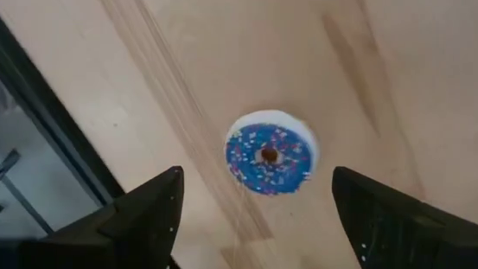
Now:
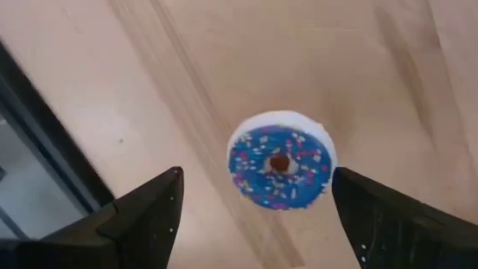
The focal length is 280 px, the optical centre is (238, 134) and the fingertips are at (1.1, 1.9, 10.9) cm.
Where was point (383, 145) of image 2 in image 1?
[337, 133]
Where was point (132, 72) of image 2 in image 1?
[126, 69]
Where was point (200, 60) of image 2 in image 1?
[182, 61]
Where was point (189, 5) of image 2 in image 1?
[171, 13]
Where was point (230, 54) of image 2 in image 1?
[207, 55]
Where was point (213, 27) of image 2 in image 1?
[192, 32]
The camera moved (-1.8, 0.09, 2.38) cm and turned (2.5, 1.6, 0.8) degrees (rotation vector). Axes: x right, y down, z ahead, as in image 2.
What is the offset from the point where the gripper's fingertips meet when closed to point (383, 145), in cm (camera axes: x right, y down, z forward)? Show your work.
Same point in image 1: (337, 133)
Lens distortion: small
Corrected for the turn = (337, 133) rotated by (-2.5, -1.6, -0.8) degrees = (328, 144)
Disparity in x = 328 - 383 = -55 px
Pixels from centre = 328 - 238 = 90 px
Depth = (focal length · move right - pixels from centre · move ahead) / disparity = (280 · (-1.8) - 90 · 2.38) / (-55) = (-504 - 214.2) / (-55) = -718.2 / (-55) = 13.1 cm
Right of the camera = (x - centre x) · depth / focal length = (383 - 238) · 13.1 / 280 = 6.8 cm
Down from the camera = (y - centre y) · depth / focal length = (145 - 134) · 13.1 / 280 = 0.5 cm
From the fingertips = (right, down, depth) - fingertips = (6.8, 0.5, 13.1) - (1.1, 1.9, 10.9) = (5.7, -1.4, 2.2) cm
Between the fingers? no
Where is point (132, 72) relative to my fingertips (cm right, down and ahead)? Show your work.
Same point in image 1: (126, 69)
Lens distortion: small
Corrected for the turn = (126, 69) rotated by (-2.5, -1.6, -0.8) degrees = (117, 83)
Disparity in x = 117 - 132 = -15 px
Pixels from centre = 117 - 238 = -121 px
Depth = (focal length · move right - pixels from centre · move ahead) / disparity = (280 · (-1.8) - (-121) · 2.38) / (-15) = (-504 - (-287.98)) / (-15) = -216.02 / (-15) = 14.4 cm
Right of the camera = (x - centre x) · depth / focal length = (132 - 238) · 14.4 / 280 = -5.5 cm
Down from the camera = (y - centre y) · depth / focal length = (72 - 134) · 14.4 / 280 = -3.2 cm
From the fingertips = (right, down, depth) - fingertips = (-5.5, -3.2, 14.4) - (1.1, 1.9, 10.9) = (-6.6, -5.1, 3.5) cm
Between the fingers? no
